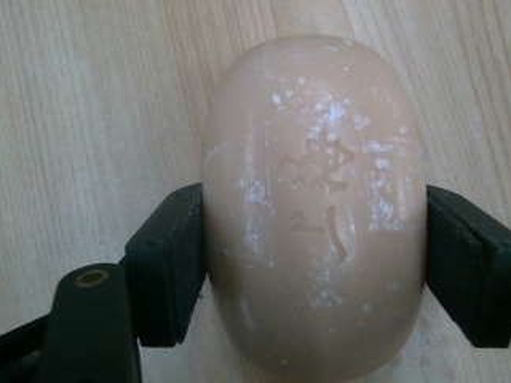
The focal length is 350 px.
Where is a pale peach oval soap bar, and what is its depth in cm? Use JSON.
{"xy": [315, 208], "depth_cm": 6.9}
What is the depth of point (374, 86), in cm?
7.4
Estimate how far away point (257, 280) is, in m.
0.071
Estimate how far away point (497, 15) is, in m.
0.110
